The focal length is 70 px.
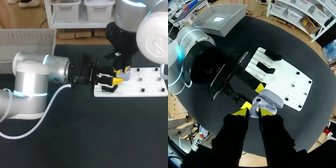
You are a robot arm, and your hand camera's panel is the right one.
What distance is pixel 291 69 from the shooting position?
0.273m

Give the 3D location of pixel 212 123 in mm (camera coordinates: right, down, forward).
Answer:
(-190, 192, 280)

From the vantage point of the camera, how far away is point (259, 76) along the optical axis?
0.907ft

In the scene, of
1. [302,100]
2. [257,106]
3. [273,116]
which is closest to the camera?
[273,116]

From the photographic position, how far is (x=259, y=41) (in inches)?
11.53

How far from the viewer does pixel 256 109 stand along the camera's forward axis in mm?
130

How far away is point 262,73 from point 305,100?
0.230 meters

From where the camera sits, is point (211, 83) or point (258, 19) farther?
point (258, 19)

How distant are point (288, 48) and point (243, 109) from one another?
32.5 centimetres

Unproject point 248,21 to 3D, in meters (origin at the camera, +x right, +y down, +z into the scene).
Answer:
(-0.024, -0.342, 0.302)

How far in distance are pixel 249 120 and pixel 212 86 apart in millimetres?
216

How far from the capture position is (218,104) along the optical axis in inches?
11.15

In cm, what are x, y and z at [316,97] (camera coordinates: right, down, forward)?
(33.3, 7.4, 26.8)

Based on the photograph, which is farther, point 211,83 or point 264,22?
point 264,22

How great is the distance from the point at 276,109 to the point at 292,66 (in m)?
0.230

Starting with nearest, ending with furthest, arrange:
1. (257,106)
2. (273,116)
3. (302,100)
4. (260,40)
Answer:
1. (273,116)
2. (257,106)
3. (302,100)
4. (260,40)

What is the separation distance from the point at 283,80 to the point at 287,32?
0.273 meters

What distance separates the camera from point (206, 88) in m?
0.287

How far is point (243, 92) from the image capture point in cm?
28.3

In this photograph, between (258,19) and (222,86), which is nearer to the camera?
(222,86)

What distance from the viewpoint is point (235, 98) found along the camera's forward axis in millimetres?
144

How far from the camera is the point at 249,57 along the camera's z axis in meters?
0.291

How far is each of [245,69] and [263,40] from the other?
0.531ft
